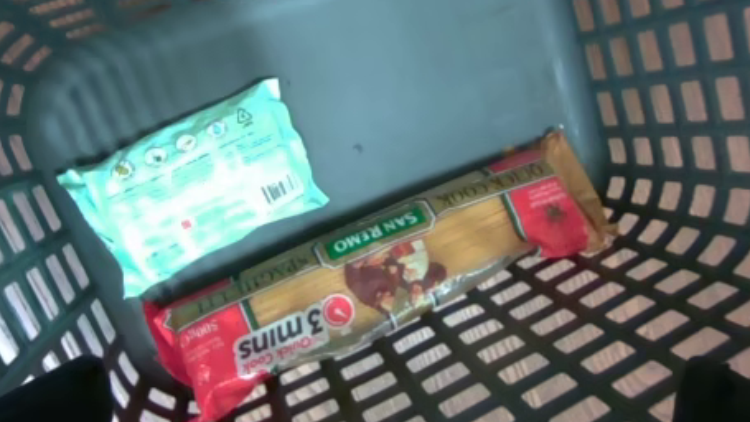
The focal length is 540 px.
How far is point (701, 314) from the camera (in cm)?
27.7
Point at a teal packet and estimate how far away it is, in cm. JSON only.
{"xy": [211, 178], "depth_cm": 31.4}
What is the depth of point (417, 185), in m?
0.375
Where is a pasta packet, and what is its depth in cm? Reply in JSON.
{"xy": [310, 304], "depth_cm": 31.6}
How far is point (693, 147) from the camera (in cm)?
33.5
